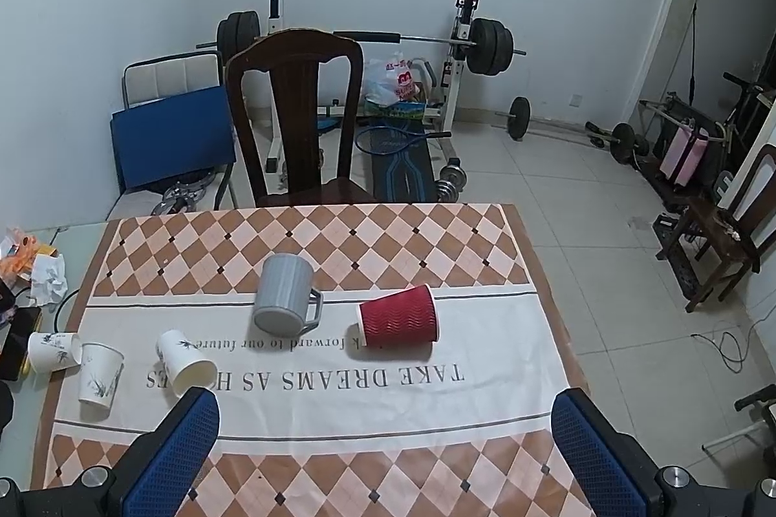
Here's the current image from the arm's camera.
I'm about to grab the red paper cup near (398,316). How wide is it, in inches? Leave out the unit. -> 4
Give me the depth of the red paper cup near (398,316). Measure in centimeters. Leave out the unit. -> 55
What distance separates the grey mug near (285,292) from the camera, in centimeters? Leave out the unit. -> 56
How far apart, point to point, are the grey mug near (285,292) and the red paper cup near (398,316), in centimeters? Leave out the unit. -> 16
